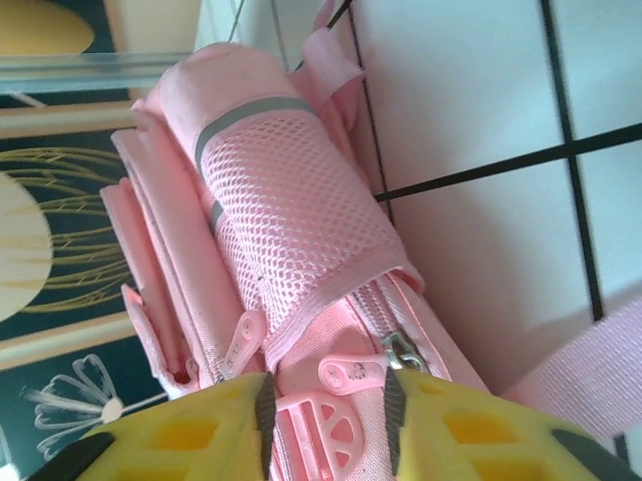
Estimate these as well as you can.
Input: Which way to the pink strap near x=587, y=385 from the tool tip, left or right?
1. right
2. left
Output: 1
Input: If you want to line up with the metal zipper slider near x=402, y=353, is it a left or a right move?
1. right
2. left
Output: 1
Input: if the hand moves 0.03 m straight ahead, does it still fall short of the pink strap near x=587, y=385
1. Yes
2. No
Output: 2
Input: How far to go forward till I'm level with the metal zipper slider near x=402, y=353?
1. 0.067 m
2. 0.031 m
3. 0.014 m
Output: 2
